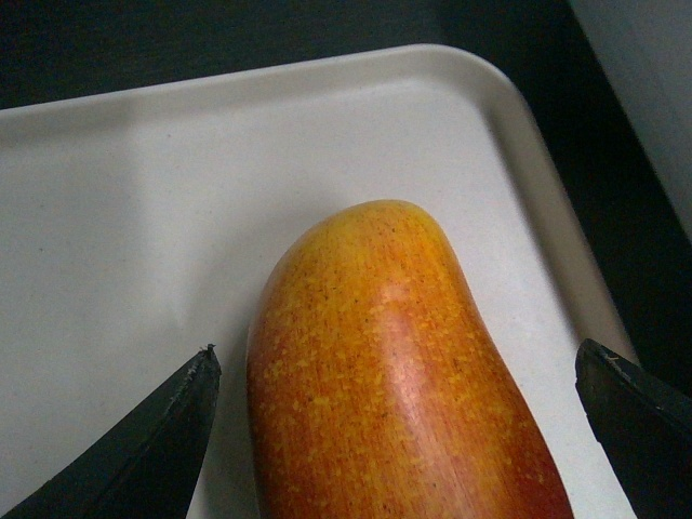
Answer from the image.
The camera sees the mango at a depth of 0.07m.
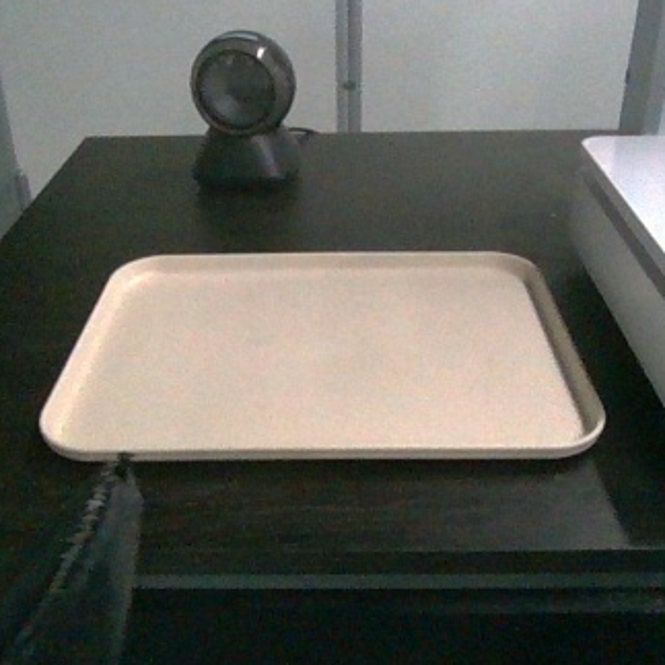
The camera sees the beige tray at a depth of 0.51m.
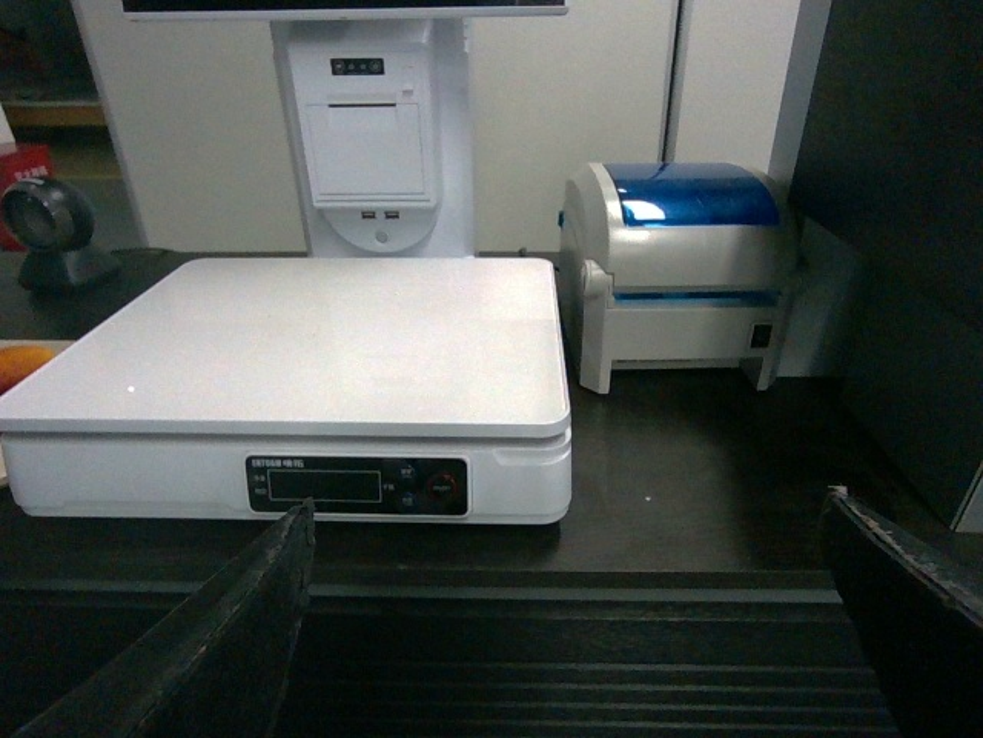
The camera sees the scale at (x=162, y=438) at a depth of 0.36m.
